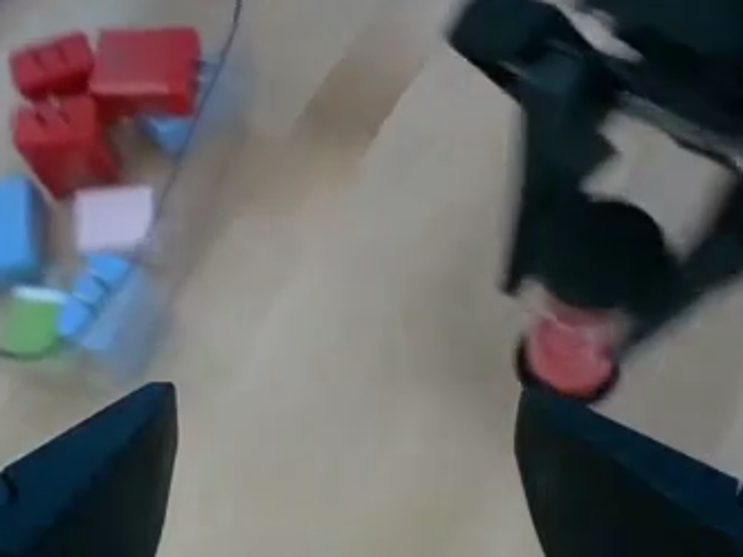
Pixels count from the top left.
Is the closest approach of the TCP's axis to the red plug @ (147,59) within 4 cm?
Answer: Nope.
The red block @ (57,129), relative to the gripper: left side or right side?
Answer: I'm going with left.
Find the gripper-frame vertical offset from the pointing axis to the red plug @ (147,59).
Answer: Move 3.8 cm up.
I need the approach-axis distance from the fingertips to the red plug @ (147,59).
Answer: 32.6 cm.
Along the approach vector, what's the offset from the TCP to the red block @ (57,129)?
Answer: Approximately 29.8 cm.
